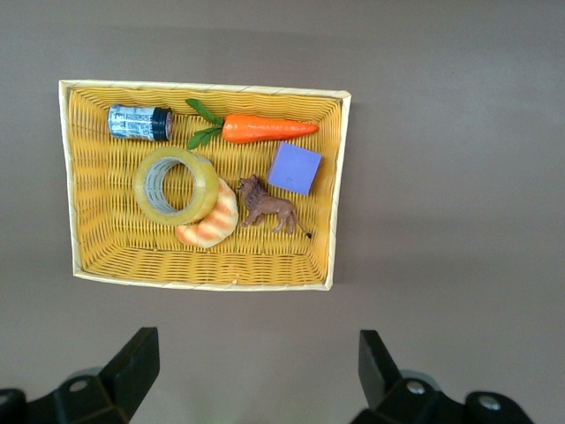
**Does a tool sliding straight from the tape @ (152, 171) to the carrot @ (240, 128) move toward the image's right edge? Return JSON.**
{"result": "yes"}

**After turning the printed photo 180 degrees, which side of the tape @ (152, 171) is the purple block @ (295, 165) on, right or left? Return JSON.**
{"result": "left"}

